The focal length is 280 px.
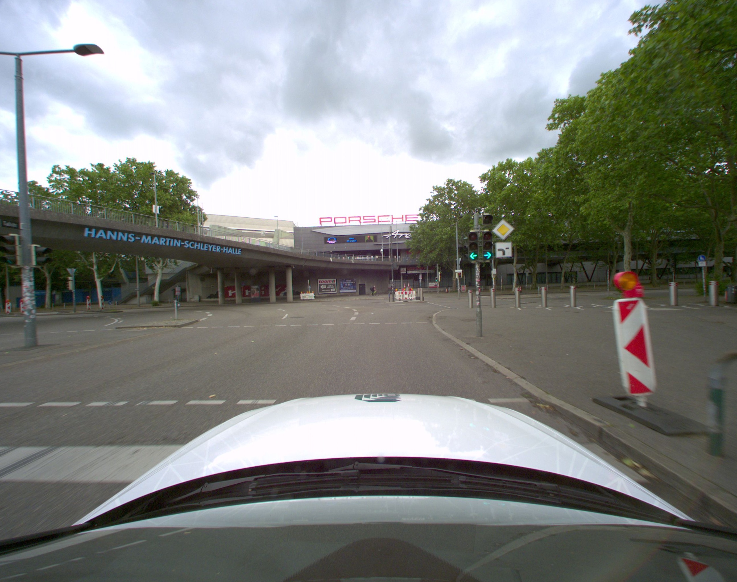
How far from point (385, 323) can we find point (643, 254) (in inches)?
2699

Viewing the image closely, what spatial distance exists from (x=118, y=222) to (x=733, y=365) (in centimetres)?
2831

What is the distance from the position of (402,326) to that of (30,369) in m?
9.96

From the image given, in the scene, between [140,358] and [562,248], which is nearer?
[140,358]

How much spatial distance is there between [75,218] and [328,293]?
115 feet

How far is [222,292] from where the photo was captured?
4004 centimetres

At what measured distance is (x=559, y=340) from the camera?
7.10 m

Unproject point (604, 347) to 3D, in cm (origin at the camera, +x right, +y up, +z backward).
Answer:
(510, -127, -609)

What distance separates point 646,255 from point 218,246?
74.8 meters

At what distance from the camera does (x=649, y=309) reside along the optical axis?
520 inches

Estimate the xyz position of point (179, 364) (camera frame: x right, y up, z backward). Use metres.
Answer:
(-4.17, -1.58, -5.92)

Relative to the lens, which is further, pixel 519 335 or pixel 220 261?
pixel 220 261

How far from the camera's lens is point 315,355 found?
649cm

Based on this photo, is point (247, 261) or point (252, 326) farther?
point (247, 261)

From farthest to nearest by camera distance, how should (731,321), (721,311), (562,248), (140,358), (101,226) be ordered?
(562,248), (101,226), (721,311), (731,321), (140,358)

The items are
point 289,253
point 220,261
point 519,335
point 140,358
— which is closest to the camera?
point 140,358

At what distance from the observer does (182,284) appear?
176 feet

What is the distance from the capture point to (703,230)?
39.7 m

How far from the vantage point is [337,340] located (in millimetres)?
8272

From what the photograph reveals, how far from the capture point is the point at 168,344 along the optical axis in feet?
27.2

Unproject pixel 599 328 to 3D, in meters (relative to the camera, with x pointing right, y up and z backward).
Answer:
(6.96, -1.18, -8.51)

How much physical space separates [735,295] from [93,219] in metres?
38.8

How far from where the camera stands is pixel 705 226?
3606 cm
